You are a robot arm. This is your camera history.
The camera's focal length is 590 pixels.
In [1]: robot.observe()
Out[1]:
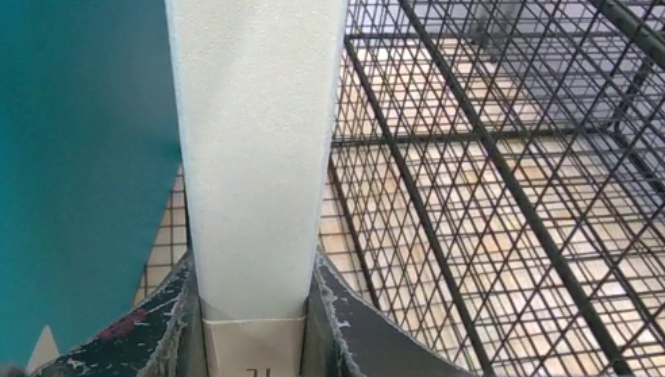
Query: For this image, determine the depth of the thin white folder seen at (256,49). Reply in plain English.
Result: About 7.5 cm from the camera.
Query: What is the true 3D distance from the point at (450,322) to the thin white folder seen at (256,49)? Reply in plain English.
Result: Somewhere around 27.7 cm.
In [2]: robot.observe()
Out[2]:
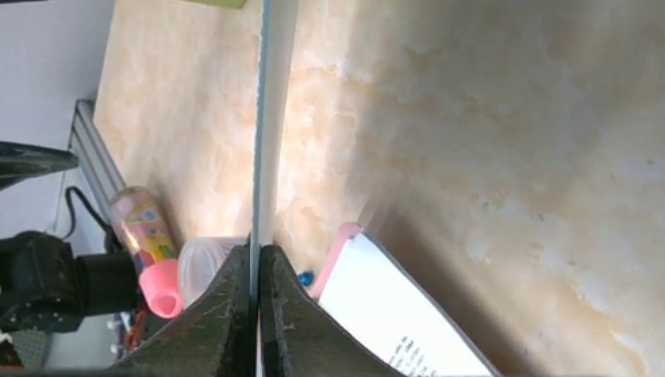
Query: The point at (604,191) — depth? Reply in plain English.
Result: Around 24.1 cm.
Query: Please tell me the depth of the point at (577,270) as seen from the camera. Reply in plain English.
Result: Close to 25.0 cm.
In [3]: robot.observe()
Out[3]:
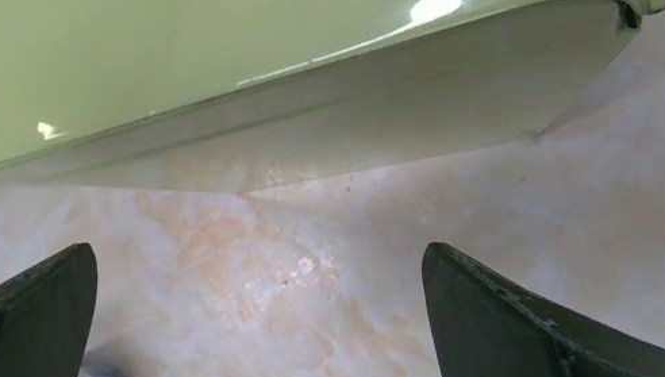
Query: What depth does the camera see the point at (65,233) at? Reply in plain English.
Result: 32.9 cm, roughly.
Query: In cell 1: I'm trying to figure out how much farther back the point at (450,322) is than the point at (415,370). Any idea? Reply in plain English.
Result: Roughly 25.3 cm farther from the camera.
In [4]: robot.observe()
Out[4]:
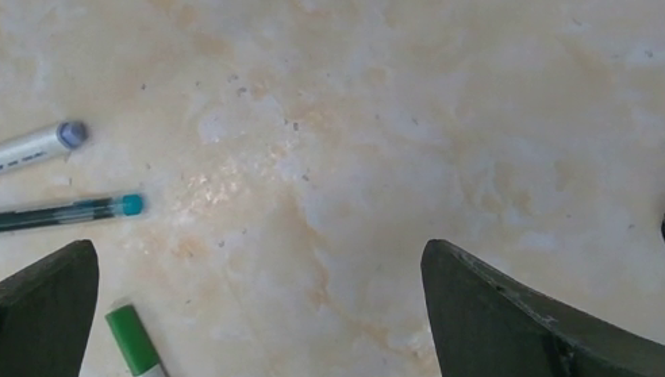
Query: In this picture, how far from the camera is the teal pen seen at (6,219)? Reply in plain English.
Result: The depth is 25.7 cm.
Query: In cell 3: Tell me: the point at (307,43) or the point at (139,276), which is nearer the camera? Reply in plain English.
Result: Pretty sure it's the point at (307,43).
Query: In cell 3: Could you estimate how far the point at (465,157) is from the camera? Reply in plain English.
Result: 27.9 cm.
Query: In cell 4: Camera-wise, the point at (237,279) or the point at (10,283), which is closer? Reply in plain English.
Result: The nearer one is the point at (10,283).
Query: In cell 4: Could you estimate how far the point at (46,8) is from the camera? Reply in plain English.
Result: Around 25.7 cm.
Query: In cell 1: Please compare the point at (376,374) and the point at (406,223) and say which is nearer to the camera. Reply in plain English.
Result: Going with the point at (376,374).
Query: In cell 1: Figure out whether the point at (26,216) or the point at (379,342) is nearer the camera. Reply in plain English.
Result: The point at (379,342), I think.
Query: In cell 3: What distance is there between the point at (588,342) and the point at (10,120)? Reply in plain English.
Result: 11.9 cm or so.
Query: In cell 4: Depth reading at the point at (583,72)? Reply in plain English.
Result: 23.7 cm or so.
